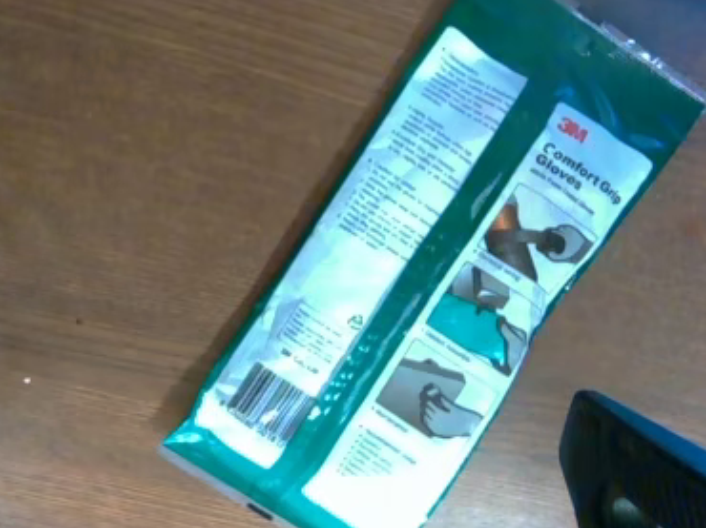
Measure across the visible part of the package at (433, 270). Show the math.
Real size ≈ 31.0 cm
Edges: (268, 515), (599, 25)
Size in the image = √((599 − 268)² + (515 − 25)²) = 591 px
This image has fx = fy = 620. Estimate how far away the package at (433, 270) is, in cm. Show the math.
Depth = focal length × real size / size in the image = 620 × 31.0 / 591 = 32.5 cm
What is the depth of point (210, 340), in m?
0.329
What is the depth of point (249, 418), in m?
0.321
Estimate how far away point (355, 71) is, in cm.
32.7
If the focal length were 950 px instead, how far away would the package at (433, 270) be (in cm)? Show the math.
Depth = focal length × real size / size in the image = 950 × 31.0 / 591 = 49.8 cm
